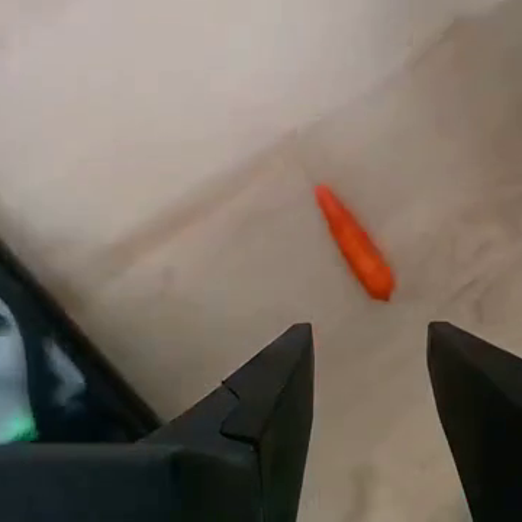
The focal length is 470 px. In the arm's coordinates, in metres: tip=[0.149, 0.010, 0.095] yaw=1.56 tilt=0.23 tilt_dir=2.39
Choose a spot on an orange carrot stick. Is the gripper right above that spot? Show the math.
Orange carrot stick: pixel (357, 247)
Going straight down, the gripper lands at: (311, 265)
Gap right in the picture: about 0.019 m
Gap up in the picture: about 0.009 m
Picture right, in the arm's axes = (cos(yaw), sin(yaw)) = (cos(1.56), sin(1.56)) = (0.011, 1.000)
Picture up, in the arm's axes = (-sin(yaw), cos(yaw)) = (-1.000, 0.011)
Move = gap right * picture right + gap up * picture up = 0.019 * (0.011, 1.000) + 0.009 * (-1.000, 0.011) = (-0.009, 0.019) m
Goal = tip + move = (0.149, 0.010) + (-0.009, 0.019) = (0.140, 0.029) m
Length of the move = sqrt((-0.009)^2 + 0.019^2) = 0.021 m
Lined up (within 0.02 m)? 0.021 >= 0.02, so no
